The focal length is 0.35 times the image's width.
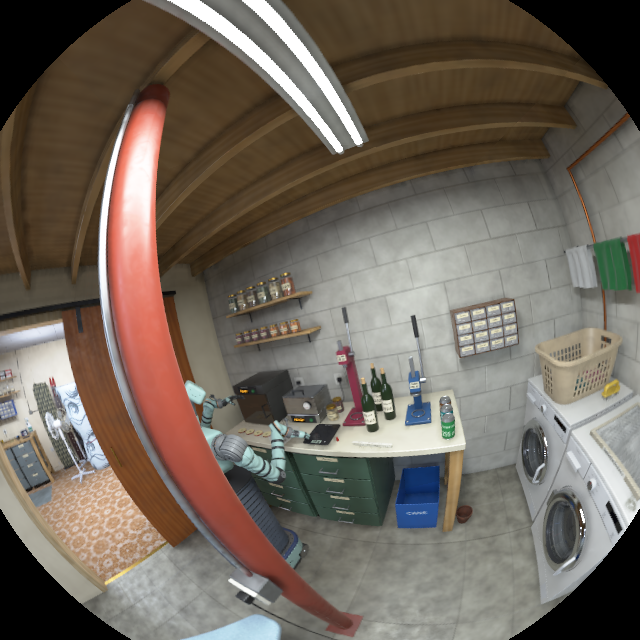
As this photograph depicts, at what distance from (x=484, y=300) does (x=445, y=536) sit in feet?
5.23

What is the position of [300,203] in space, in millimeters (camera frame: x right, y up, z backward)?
(-133, 794, -1382)

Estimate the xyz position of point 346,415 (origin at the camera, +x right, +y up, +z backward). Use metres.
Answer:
(0.179, -0.646, -1.414)

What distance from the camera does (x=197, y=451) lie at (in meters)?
0.26

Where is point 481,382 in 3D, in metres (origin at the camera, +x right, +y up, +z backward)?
(1.093, -0.423, -1.200)

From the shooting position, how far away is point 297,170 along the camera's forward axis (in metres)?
0.93

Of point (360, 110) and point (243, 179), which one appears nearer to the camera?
point (360, 110)

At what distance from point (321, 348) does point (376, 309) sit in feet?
1.66

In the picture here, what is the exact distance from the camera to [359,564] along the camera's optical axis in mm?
794

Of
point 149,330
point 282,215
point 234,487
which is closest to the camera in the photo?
point 149,330

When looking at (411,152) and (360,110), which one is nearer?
(360,110)

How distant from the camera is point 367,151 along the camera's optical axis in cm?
79.1

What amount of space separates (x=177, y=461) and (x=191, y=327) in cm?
193.6

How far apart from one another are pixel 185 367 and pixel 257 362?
0.67m

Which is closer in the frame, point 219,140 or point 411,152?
point 219,140

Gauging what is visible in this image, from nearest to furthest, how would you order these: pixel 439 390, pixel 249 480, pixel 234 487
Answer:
pixel 234 487, pixel 249 480, pixel 439 390

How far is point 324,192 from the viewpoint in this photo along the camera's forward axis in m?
1.30

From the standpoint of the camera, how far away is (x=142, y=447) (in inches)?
43.69

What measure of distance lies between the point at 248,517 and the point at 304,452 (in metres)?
0.91

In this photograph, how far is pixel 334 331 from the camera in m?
1.59

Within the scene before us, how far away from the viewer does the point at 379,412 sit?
4.363 ft

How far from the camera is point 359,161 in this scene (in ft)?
3.47

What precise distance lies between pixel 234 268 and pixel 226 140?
1.39 metres
